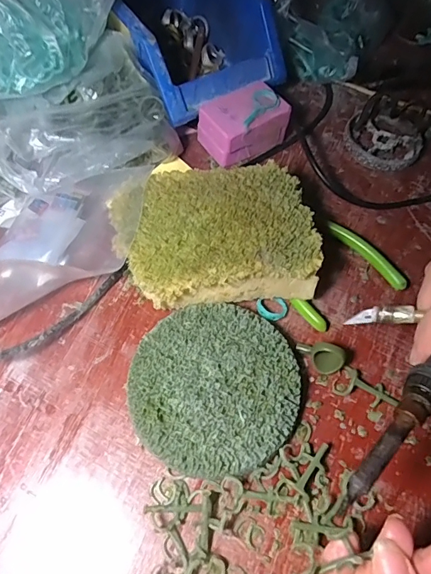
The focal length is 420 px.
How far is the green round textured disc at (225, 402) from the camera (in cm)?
26.3
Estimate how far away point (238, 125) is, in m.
0.347
